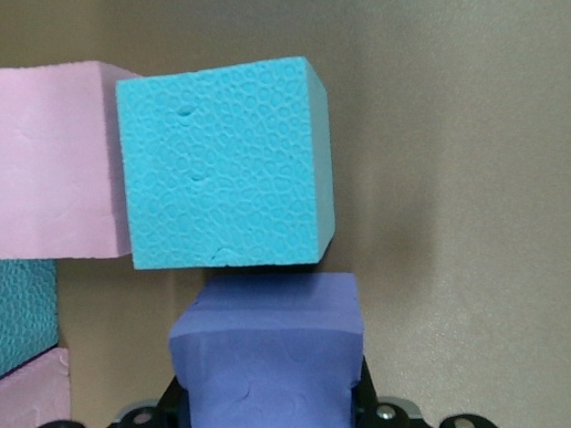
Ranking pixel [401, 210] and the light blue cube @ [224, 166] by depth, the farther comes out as pixel [401, 210].
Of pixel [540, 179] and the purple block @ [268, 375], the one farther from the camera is pixel [540, 179].
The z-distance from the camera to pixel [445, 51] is 6.6 inches.
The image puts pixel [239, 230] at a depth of 5.0 inches.
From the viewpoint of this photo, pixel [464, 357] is 7.0 inches away.
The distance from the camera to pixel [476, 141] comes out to 6.6 inches.
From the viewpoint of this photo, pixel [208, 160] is 5.0 inches away.
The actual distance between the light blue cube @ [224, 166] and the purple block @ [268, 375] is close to 2.5 inches.
